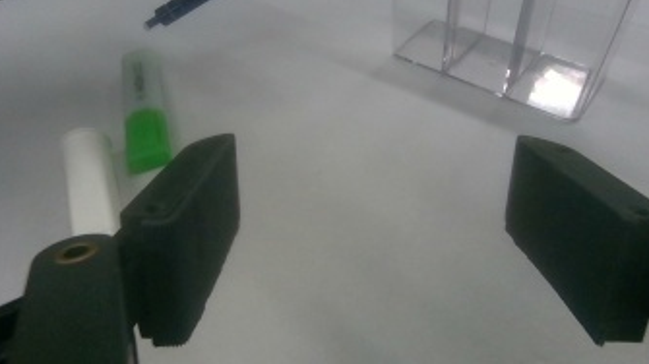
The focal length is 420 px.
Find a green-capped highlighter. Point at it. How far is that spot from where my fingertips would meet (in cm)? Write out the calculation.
Where the fingertips would meet: pixel (368, 156), depth ≈ 11.2 cm
Green-capped highlighter: pixel (148, 151), depth ≈ 24.0 cm
Ahead = object depth - fingertip depth = 24.0 - 11.2 = 12.8 cm
Right of the fingertips ≈ -11.5 cm
Down from the fingertips ≈ 0.5 cm
Total distance = √(ahead² + right² + down²) = √(12.8² + (-11.5)² + 0.5²) = 17.2 cm
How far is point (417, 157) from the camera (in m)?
0.233
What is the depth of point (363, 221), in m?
0.207
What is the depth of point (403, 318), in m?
0.173
